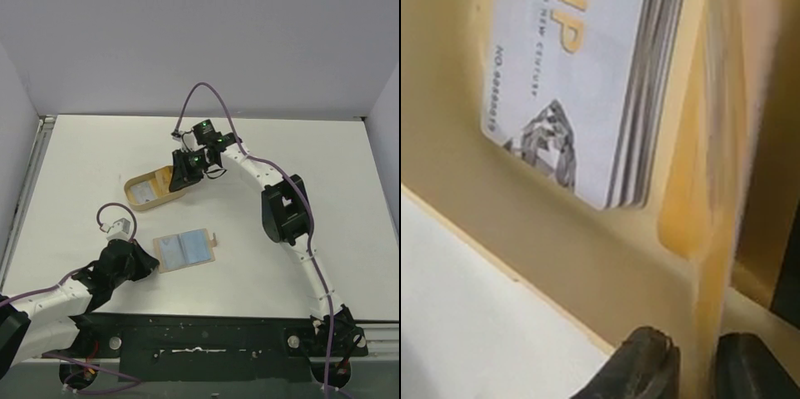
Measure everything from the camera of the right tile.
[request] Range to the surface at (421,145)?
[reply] 22.0 centimetres
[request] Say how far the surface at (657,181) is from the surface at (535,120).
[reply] 4.1 centimetres
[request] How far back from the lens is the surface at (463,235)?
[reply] 19.1 centimetres
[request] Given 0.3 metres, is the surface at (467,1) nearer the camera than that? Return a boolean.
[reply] true
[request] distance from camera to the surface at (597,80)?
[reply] 18.9 centimetres
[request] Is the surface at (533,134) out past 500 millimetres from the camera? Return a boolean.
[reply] false
